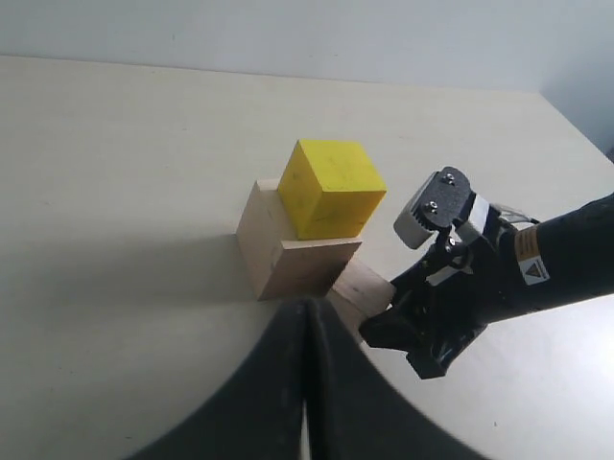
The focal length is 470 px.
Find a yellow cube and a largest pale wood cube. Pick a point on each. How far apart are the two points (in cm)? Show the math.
Yellow cube: pixel (331, 189), depth ≈ 35.2 cm
Largest pale wood cube: pixel (286, 267), depth ≈ 40.0 cm
Offset across the image ≈ 7.4 cm
Depth offset = 40.0 − 35.2 = 4.8 cm
Total distance = √(offset across the image² + depth offset²) = √(7.4² + 4.8²) = 8.8 cm
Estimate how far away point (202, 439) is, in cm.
6.1
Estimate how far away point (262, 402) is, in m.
0.072
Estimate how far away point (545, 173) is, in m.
0.777
